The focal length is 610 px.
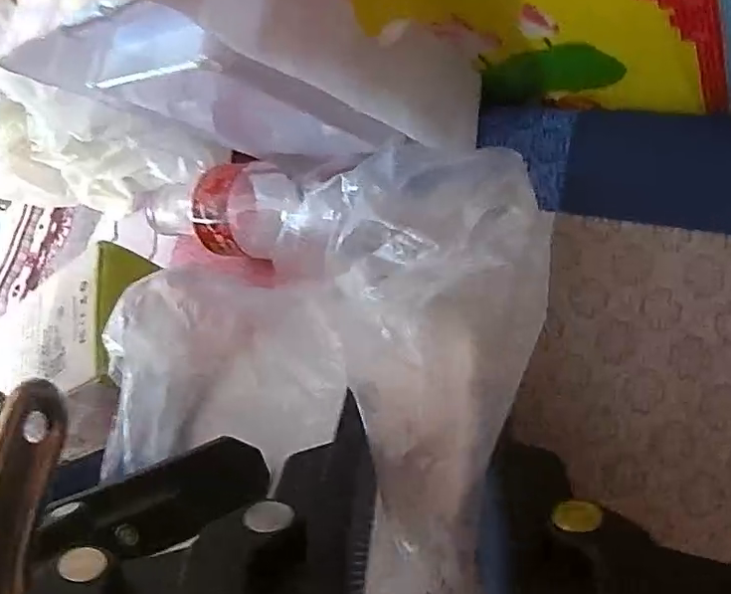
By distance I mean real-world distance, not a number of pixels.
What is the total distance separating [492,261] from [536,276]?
0.012 meters

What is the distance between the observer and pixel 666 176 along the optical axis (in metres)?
0.139

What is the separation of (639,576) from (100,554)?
0.071 metres

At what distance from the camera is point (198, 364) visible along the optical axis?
0.470 feet

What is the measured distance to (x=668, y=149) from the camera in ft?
0.461

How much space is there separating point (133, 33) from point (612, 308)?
122 mm

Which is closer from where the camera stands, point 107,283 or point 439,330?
point 439,330

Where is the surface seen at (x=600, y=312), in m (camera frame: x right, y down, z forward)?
(0.056, 0.004, 0.140)

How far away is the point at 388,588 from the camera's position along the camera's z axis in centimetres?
10.4

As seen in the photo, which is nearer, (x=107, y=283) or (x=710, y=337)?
(x=710, y=337)

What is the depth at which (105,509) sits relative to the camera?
12.4cm

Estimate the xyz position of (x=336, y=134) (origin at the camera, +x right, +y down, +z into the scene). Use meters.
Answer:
(-0.007, -0.039, 0.143)

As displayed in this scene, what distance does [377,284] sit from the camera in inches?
5.14

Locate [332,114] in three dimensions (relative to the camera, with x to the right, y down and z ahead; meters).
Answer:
(-0.008, -0.040, 0.131)

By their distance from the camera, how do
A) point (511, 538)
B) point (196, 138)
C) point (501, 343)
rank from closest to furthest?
point (511, 538) < point (501, 343) < point (196, 138)

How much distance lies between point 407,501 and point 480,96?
0.121 metres

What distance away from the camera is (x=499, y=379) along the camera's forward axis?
114 mm

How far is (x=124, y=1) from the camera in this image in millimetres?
87

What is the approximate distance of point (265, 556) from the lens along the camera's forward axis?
0.250 feet

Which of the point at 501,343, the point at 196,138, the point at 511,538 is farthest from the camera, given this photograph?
the point at 196,138

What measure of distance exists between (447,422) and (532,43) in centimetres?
9.8

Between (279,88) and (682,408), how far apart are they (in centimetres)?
11.1

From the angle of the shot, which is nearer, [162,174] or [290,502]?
[290,502]
